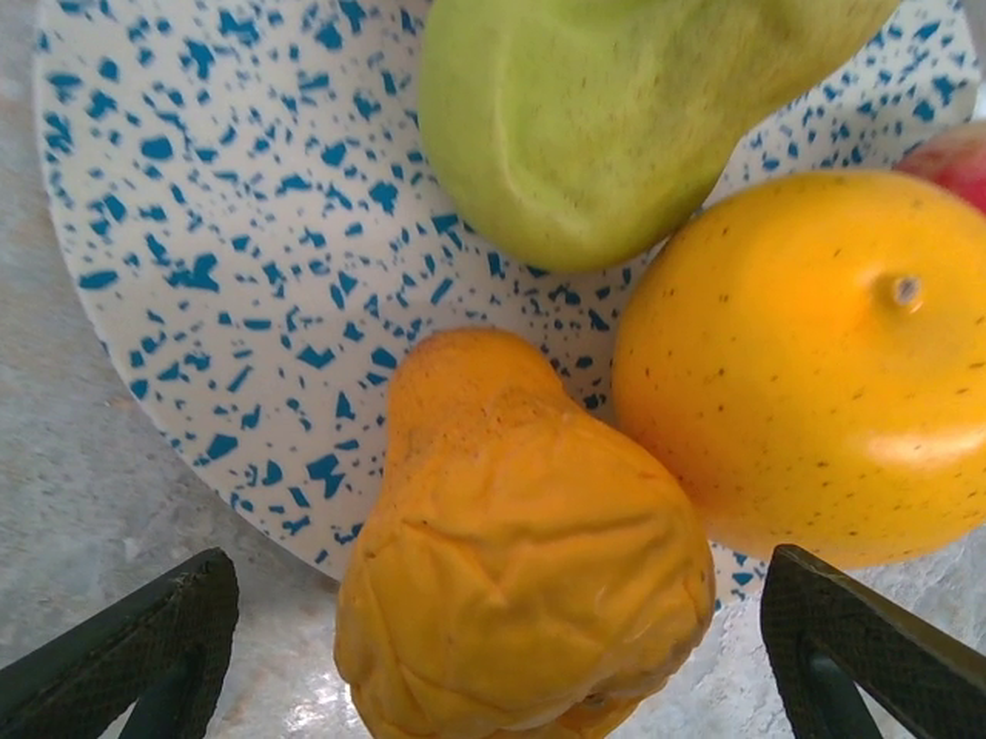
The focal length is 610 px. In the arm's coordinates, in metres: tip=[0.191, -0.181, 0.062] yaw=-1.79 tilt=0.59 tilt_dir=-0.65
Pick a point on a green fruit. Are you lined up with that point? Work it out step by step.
Green fruit: pixel (583, 122)
Where the gripper would land: (499, 580)
Offset right in the picture ≈ 0.015 m
Offset up in the picture ≈ 0.075 m
Picture right, in the arm's axes = (cos(yaw), sin(yaw)) = (cos(-1.79), sin(-1.79)) = (-0.217, -0.976)
Picture up, in the arm's axes = (-sin(yaw), cos(yaw)) = (0.976, -0.217)
Move = offset right × picture right + offset up × picture up = 0.015 × (-0.217, -0.976) + 0.075 × (0.976, -0.217) = (0.070, -0.031) m
Goal = tip + move = (0.191, -0.181) + (0.070, -0.031) = (0.261, -0.212) m
Distance to move = √(0.070² + (-0.031)²) = 0.077 m
Lined up (within 0.02 m)? 0.077 ≥ 0.02, so no
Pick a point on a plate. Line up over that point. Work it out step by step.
Plate: pixel (262, 237)
Where the gripper would land: (499, 580)
Offset right in the picture ≈ -0.041 m
Offset up in the picture ≈ 0.067 m
Picture right, in the arm's axes = (cos(yaw), sin(yaw)) = (cos(-1.79), sin(-1.79)) = (-0.217, -0.976)
Picture up, in the arm's axes = (-sin(yaw), cos(yaw)) = (0.976, -0.217)
Move = offset right × picture right + offset up × picture up = -0.041 × (-0.217, -0.976) + 0.067 × (0.976, -0.217) = (0.074, 0.025) m
Goal = tip + move = (0.191, -0.181) + (0.074, 0.025) = (0.265, -0.156) m
Distance to move = √(0.074² + 0.025²) = 0.078 m
Lined up before the move (within 0.02 m)? 0.078 ≥ 0.02, so no
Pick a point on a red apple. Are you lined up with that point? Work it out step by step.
Red apple: pixel (949, 160)
Where the gripper would land: (499, 580)
Offset right in the picture ≈ 0.115 m
Offset up in the picture ≈ 0.083 m
Picture right, in the arm's axes = (cos(yaw), sin(yaw)) = (cos(-1.79), sin(-1.79)) = (-0.217, -0.976)
Picture up, in the arm's axes = (-sin(yaw), cos(yaw)) = (0.976, -0.217)
Move = offset right × picture right + offset up × picture up = 0.115 × (-0.217, -0.976) + 0.083 × (0.976, -0.217) = (0.056, -0.130) m
Goal = tip + move = (0.191, -0.181) + (0.056, -0.130) = (0.247, -0.311) m
Distance to move = √(0.056² + (-0.130)²) = 0.142 m
Lined up (within 0.02 m)? 0.142 ≥ 0.02, so no
